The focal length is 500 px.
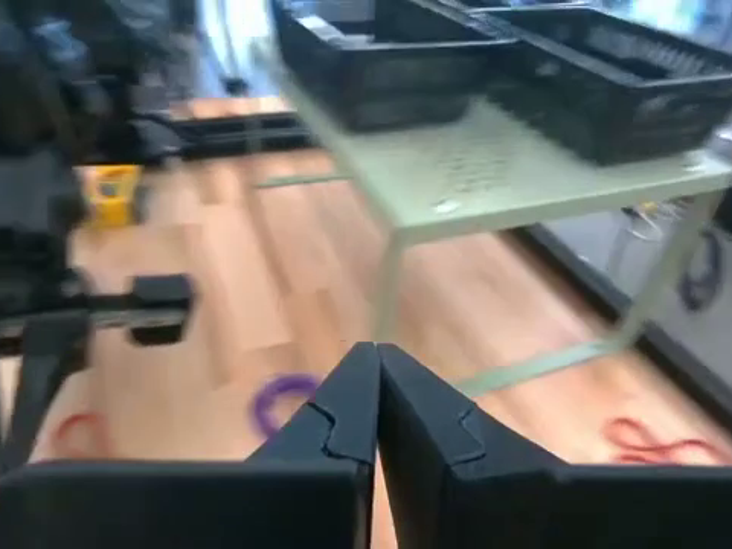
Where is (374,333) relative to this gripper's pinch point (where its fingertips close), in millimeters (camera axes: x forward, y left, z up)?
(166, -1, -13)

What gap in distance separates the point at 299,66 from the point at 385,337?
19.5 centimetres

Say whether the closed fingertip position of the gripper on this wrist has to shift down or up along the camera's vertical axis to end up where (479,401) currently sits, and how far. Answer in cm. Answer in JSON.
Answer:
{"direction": "down", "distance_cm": 6.8}

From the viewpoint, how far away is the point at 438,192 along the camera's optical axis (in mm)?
253

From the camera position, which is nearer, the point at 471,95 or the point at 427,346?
the point at 471,95

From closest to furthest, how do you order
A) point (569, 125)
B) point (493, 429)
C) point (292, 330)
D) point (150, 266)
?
1. point (493, 429)
2. point (569, 125)
3. point (292, 330)
4. point (150, 266)

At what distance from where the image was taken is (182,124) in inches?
23.23

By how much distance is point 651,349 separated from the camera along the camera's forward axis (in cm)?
38.7

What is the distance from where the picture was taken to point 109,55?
45.6cm

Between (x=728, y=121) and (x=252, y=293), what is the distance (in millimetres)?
341

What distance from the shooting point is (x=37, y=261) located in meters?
0.230

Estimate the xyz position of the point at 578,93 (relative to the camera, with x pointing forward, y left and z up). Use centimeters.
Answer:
(28.5, -11.9, 10.2)

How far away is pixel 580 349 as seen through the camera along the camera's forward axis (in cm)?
39.1

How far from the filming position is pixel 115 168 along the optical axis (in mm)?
488

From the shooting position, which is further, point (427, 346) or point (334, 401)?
point (427, 346)

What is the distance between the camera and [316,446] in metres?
0.061

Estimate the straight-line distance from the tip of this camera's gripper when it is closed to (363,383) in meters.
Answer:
0.027

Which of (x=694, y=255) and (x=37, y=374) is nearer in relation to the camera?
(x=37, y=374)

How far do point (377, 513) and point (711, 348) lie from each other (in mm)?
1773

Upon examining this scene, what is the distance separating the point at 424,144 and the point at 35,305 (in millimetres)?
228

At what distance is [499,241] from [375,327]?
266 millimetres

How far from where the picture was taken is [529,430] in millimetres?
329

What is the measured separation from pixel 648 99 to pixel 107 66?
46.0cm

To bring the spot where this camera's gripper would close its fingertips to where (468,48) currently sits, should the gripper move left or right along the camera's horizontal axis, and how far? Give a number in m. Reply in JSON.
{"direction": "right", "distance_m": 0.055}

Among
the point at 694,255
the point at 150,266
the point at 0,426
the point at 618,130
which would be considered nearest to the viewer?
the point at 0,426

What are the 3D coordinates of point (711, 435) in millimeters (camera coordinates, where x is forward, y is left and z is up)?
(342, -231, -108)

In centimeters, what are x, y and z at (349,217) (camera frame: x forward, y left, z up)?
(50.9, 1.7, 5.8)
